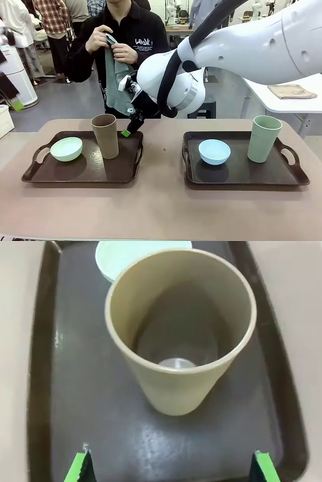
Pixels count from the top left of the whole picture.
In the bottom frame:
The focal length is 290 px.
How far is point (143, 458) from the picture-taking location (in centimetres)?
28.2

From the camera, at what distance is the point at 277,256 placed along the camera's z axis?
1.273 feet

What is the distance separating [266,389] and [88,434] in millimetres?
203

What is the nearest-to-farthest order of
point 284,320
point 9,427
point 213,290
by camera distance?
point 213,290 → point 9,427 → point 284,320

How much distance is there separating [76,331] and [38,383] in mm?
82

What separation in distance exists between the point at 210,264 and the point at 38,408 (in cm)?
23.3

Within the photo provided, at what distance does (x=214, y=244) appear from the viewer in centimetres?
39.6

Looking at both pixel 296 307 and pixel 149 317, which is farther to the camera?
pixel 296 307

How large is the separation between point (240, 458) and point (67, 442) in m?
0.186

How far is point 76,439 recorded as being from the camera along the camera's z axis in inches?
11.53

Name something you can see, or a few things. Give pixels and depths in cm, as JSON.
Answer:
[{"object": "tan cup", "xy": [181, 334], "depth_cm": 27.6}]

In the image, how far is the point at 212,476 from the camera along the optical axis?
0.894 feet

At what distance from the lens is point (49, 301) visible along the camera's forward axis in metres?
0.360

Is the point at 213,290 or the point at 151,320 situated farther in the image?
the point at 151,320

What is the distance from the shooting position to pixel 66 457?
0.937ft

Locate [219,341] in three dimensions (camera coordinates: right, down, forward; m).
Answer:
(0.049, -0.018, 0.237)

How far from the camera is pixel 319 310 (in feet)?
1.145

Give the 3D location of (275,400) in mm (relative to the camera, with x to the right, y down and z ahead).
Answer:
(127, 42, 299)
